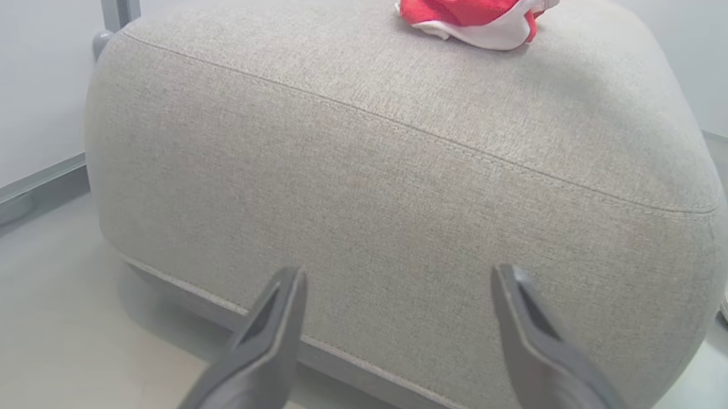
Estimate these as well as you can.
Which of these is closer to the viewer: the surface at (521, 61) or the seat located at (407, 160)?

seat located at (407, 160)

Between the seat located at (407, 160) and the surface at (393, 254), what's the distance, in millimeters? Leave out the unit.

68

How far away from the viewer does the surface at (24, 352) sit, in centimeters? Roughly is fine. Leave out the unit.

50

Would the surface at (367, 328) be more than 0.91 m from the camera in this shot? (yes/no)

No.

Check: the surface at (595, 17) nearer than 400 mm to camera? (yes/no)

No.

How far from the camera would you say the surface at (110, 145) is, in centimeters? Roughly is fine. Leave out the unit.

41

